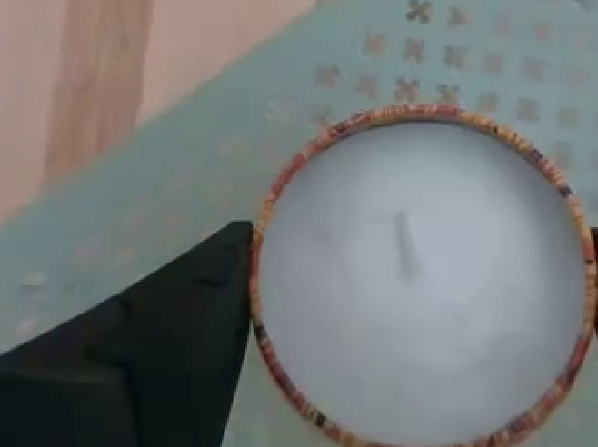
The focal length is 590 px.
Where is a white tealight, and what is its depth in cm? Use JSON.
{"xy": [424, 277], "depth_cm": 9.7}
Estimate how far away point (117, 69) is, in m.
0.316
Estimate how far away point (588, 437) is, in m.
0.152
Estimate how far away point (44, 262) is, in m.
0.155
